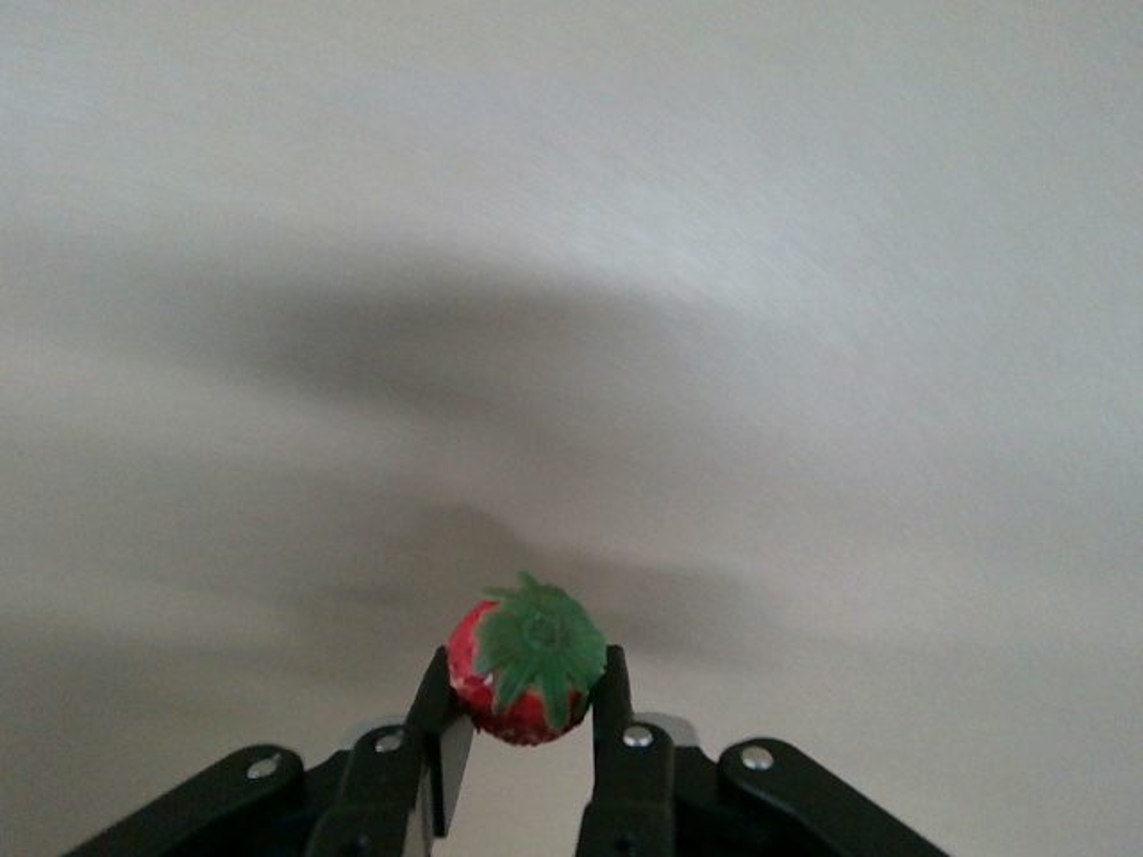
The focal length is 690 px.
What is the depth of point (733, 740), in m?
0.205
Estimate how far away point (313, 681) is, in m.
0.204
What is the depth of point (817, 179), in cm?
16.7
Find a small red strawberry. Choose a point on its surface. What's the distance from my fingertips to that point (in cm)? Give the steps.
Where the fingertips would meet: at (530, 682), depth ≈ 16.4 cm
Small red strawberry: at (525, 650), depth ≈ 14.5 cm
Forward = object depth - fingertip depth = 14.5 - 16.4 = -1.9 cm
Right of the fingertips ≈ 0.0 cm
Down from the fingertips ≈ -1.4 cm
Straight-line distance = sqrt(forward^2 + right^2 + down^2) = sqrt((-1.9)^2 + 0.0^2 + (-1.4)^2) = 2.4 cm
